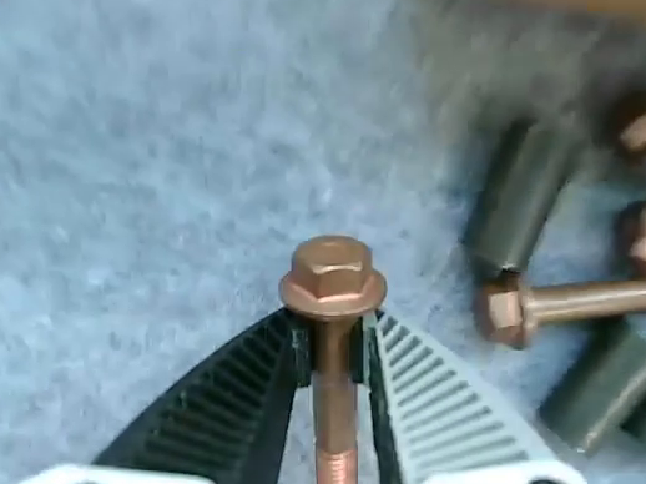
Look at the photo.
the spot at column 462, row 74 ↔ the copper flange bolt seen at column 333, row 394 distance - 7.7 cm
Distance (the spot at column 420, row 179, the spot at column 111, row 348) - 8.5 cm
the copper flange bolt seen at column 333, row 394 z-depth - 12.0 cm
the spot at column 111, row 348 camera range - 14.0 cm
the spot at column 596, row 38 observed depth - 12.5 cm
